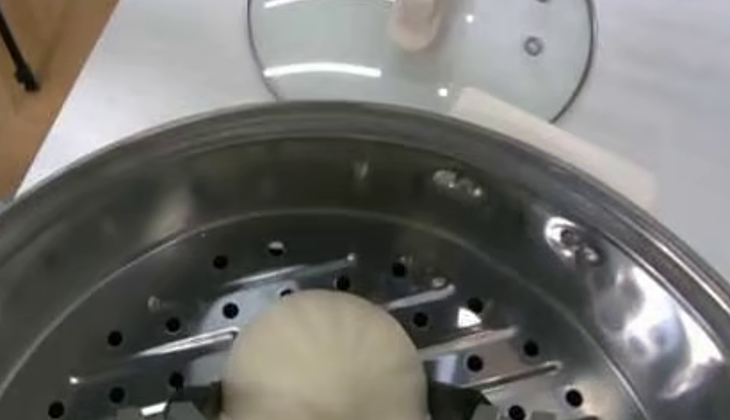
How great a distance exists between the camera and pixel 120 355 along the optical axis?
22.7 centimetres

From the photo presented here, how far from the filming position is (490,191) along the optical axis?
22.1cm

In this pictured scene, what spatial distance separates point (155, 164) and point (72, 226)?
0.124 feet

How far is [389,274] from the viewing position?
253 mm

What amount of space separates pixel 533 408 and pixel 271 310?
0.363ft

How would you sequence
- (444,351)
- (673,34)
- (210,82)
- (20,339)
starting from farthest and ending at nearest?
(673,34), (210,82), (444,351), (20,339)

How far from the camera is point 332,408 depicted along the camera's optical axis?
0.217 meters

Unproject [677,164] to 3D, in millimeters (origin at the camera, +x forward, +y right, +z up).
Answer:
(470, 232, 33)

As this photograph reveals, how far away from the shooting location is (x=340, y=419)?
0.708 feet

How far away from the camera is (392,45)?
48.2cm

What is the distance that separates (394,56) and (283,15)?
0.097 meters

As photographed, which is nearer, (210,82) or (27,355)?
(27,355)

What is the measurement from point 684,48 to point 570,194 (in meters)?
0.393

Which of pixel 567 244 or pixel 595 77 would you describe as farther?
pixel 595 77

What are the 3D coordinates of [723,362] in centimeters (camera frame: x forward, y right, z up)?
(18.1, 10.5, -4.5)

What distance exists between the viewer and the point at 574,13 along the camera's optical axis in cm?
51.2

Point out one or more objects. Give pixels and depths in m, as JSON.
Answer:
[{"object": "perforated tray", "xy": [166, 353], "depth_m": 0.230}]

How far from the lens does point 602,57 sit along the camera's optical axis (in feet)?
1.655
